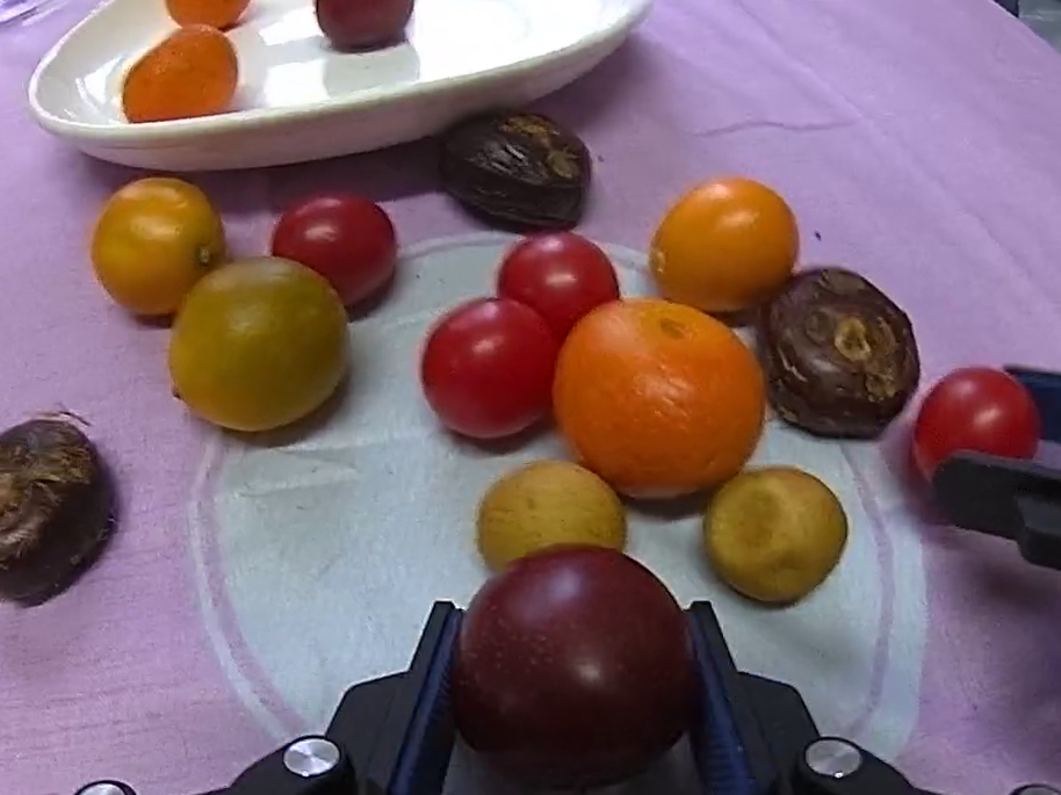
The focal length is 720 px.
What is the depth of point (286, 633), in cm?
12.6
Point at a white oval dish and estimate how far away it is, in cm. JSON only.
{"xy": [346, 69], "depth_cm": 23.5}
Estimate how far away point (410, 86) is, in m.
0.166
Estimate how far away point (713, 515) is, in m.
0.133
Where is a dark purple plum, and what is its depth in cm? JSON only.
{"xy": [572, 666], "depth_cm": 9.1}
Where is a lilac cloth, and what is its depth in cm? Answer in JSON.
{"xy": [984, 69], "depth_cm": 31.1}
